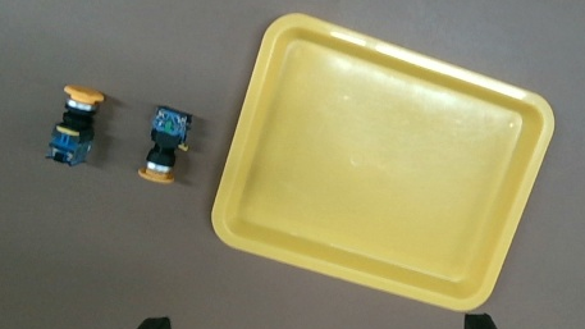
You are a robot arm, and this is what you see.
Measured across, the yellow tray comes to 33.1 cm.
The yellow tray has a depth from the camera of 57.0 cm.
